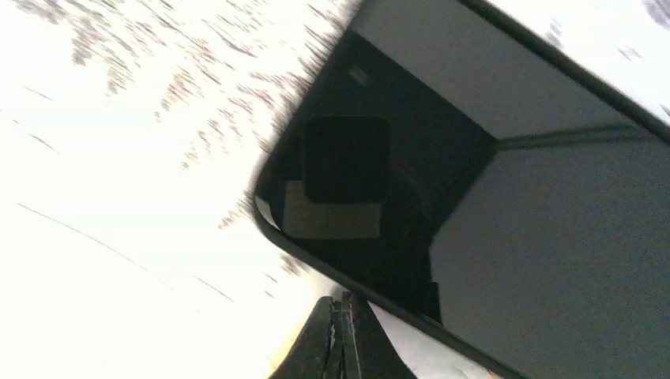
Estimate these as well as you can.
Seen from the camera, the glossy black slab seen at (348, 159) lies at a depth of 9.2 cm.
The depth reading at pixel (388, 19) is 8.9 cm.
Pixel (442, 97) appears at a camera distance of 9.1 cm.
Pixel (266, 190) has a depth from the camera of 9.2 cm.
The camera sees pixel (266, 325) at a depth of 9.6 cm.
